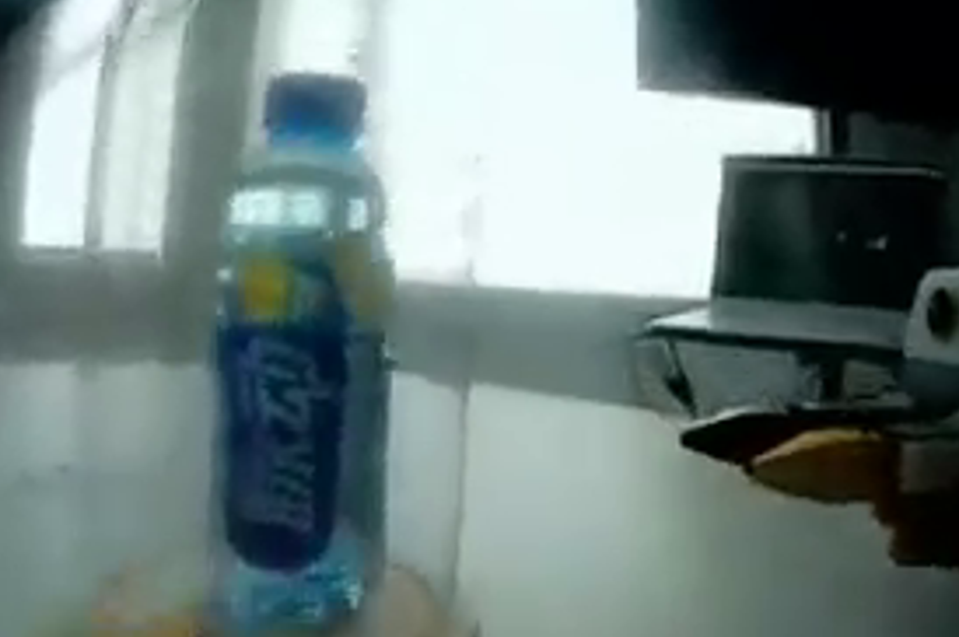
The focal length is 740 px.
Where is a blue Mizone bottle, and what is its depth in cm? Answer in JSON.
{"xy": [306, 285], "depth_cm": 25.3}
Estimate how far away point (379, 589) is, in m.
0.298
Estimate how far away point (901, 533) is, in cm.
27.3
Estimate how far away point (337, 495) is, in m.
0.266
